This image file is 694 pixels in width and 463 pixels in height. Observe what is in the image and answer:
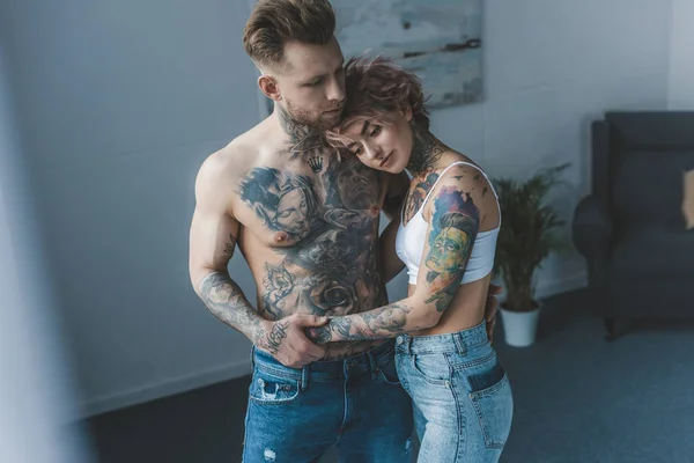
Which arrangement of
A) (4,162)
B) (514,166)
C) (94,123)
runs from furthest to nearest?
(514,166) > (94,123) > (4,162)

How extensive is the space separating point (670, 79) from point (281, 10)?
3.57m

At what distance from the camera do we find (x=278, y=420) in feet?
5.90

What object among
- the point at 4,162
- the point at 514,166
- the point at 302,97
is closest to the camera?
the point at 302,97

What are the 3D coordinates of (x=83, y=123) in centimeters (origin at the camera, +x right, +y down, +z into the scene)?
(-104, -43, 324)

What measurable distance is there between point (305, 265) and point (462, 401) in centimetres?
44

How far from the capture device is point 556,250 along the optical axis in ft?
13.0

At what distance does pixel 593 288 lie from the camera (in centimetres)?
386

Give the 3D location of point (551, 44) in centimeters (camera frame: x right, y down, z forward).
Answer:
(105, -96, 420)

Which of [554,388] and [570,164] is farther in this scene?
[570,164]

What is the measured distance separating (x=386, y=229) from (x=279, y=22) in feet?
1.96

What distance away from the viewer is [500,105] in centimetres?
414

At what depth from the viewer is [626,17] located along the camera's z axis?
439cm

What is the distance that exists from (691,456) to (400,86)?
2073 mm

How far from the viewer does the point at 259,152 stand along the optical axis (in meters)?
1.78

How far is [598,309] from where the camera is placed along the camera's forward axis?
3885 mm

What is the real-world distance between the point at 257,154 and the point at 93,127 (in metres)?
1.71

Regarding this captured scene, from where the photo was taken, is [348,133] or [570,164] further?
[570,164]

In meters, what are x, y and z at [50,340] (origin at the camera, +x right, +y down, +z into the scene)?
(-1.14, 0.42, 3.13)

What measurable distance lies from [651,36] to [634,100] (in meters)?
0.36

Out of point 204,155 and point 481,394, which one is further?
point 204,155

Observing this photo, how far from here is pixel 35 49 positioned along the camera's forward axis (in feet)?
10.1

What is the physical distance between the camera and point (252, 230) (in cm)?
179
